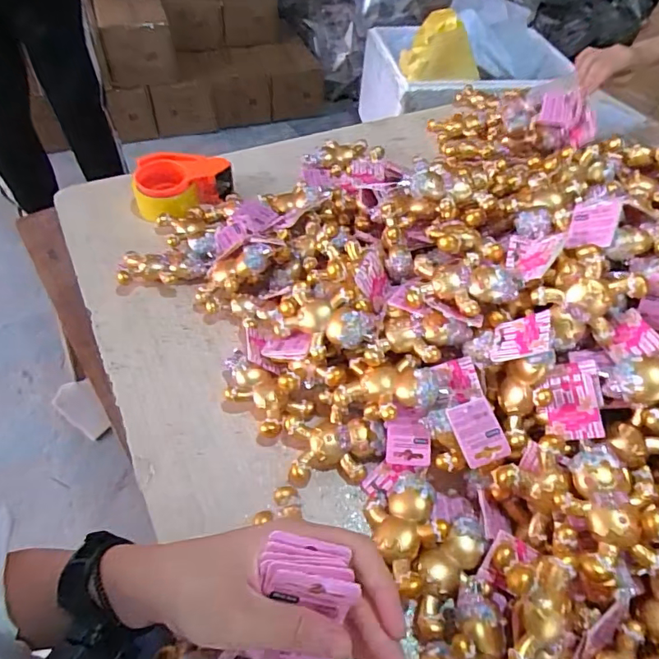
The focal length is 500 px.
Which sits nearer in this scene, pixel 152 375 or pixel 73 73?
pixel 152 375

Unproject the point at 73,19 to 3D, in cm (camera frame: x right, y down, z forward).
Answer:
(-77.5, -94.0, 150.1)

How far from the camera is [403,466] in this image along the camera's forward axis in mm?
511

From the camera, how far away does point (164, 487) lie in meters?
0.522

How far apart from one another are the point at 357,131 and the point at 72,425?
1.077 metres

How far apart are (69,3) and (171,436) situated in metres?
1.567

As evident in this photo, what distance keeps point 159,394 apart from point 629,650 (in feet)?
1.694

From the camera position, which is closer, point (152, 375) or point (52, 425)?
point (152, 375)

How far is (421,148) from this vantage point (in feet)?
3.150

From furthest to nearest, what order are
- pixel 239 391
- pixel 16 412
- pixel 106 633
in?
pixel 16 412 → pixel 239 391 → pixel 106 633

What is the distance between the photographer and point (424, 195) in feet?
2.091

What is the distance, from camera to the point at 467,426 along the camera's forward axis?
0.485 meters

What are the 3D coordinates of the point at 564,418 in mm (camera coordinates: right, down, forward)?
(223, 84, 469)

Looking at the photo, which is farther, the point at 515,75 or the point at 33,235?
the point at 515,75

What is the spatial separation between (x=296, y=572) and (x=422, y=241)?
1.615ft

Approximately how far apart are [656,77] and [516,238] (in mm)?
1774

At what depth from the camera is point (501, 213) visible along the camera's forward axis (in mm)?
632

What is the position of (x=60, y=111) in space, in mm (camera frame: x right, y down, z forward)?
(-958, -776, 1763)

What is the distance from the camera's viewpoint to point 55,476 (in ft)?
4.230

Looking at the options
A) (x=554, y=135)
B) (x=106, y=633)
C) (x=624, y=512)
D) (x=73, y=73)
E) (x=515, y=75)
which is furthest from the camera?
(x=73, y=73)

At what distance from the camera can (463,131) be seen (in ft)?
3.234

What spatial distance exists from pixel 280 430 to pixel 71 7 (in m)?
1.612

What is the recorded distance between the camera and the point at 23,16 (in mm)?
1460
